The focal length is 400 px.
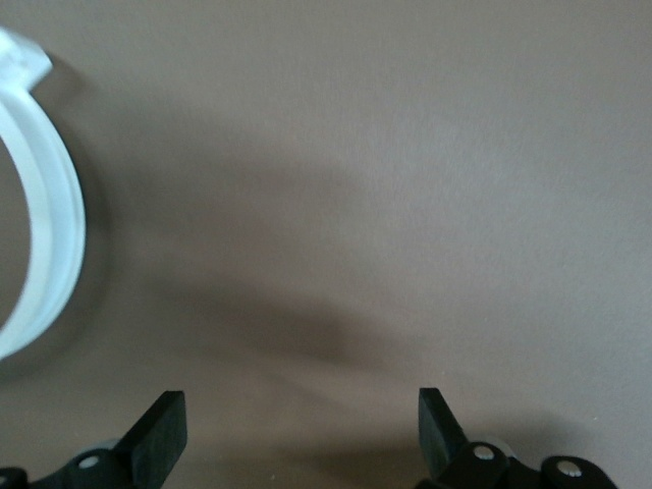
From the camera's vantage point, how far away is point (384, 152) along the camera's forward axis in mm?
179

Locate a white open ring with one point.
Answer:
(57,223)

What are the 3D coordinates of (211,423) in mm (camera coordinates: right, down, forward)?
(-61, 90, 204)

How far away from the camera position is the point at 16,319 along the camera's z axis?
0.164 metres

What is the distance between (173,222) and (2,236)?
0.080 meters

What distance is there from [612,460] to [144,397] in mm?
253

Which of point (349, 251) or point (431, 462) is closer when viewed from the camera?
point (431, 462)

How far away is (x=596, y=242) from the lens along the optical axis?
0.191 m

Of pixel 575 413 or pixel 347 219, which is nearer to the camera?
pixel 347 219

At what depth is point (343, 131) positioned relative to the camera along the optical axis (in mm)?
177

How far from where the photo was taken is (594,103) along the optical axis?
0.178m

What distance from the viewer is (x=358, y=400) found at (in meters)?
0.203

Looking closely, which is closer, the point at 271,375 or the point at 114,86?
the point at 114,86

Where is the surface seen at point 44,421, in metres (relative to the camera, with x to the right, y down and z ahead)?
(-0.146, 0.088, 0.201)

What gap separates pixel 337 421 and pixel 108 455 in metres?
0.123

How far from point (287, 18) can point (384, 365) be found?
0.167 metres

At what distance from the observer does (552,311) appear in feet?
0.646

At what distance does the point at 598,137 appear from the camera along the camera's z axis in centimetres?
18.1
